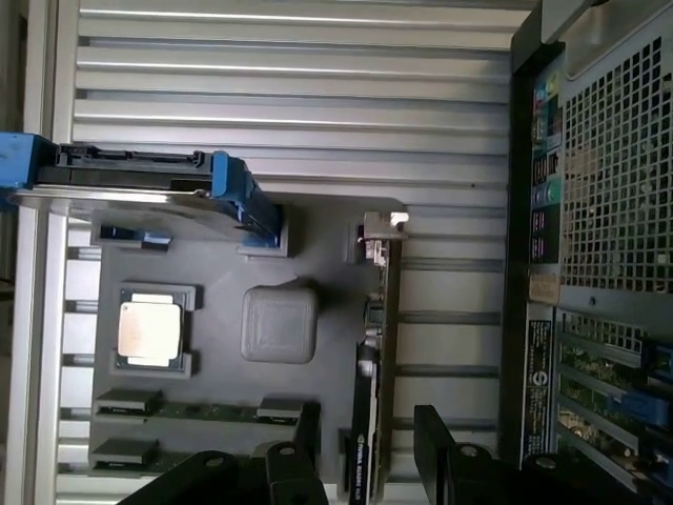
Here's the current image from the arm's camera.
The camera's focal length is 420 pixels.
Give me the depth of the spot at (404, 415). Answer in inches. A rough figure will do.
around 12in

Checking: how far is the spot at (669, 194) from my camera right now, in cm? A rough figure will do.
around 17cm

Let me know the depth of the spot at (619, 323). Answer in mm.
around 196mm

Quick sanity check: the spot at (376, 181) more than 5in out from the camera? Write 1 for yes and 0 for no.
1

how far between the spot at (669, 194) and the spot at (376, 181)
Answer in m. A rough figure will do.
around 0.18m

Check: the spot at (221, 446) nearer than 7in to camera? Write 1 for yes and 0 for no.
0

